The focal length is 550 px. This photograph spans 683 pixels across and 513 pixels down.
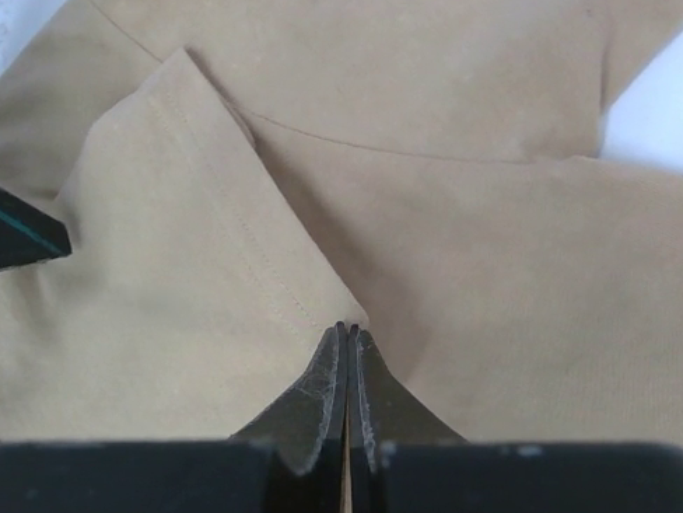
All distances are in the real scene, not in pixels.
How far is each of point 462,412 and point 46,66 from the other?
0.222 m

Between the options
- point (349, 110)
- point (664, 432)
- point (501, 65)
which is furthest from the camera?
point (349, 110)

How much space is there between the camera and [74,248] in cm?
22.3

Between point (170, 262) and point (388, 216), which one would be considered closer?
point (388, 216)

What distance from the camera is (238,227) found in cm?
19.1

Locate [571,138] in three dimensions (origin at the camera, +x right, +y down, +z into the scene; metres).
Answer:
(0.069, -0.035, 0.161)

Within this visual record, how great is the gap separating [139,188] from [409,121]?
10.4 cm

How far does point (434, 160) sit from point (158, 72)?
0.377ft

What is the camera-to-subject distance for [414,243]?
17.6cm

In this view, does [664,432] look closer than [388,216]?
Yes

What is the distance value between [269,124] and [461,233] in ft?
0.269

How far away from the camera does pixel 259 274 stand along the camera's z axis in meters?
0.186

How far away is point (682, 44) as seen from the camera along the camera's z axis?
154mm

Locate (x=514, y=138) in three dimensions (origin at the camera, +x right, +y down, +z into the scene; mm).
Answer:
(53, -36, 167)

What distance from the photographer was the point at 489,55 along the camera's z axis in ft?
0.562

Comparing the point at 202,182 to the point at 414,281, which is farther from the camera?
the point at 202,182

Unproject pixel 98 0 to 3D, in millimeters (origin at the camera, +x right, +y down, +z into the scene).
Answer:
(-101, -106, 230)

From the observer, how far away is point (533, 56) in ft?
0.543

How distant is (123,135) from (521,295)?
157mm

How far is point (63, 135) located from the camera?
9.22 inches

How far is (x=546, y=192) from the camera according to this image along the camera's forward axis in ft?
0.528

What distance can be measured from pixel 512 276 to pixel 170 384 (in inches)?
5.00

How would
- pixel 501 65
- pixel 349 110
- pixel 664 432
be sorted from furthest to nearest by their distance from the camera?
1. pixel 349 110
2. pixel 501 65
3. pixel 664 432
